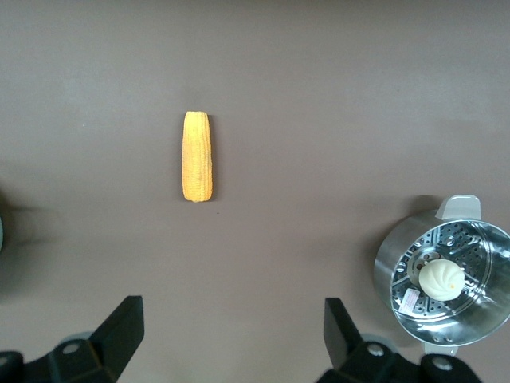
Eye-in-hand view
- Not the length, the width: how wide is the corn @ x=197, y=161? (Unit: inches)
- 2 in.
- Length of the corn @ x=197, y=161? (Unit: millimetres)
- 148 mm.
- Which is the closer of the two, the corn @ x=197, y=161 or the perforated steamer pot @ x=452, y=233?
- The corn.
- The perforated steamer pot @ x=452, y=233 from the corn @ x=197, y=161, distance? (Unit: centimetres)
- 50 cm.
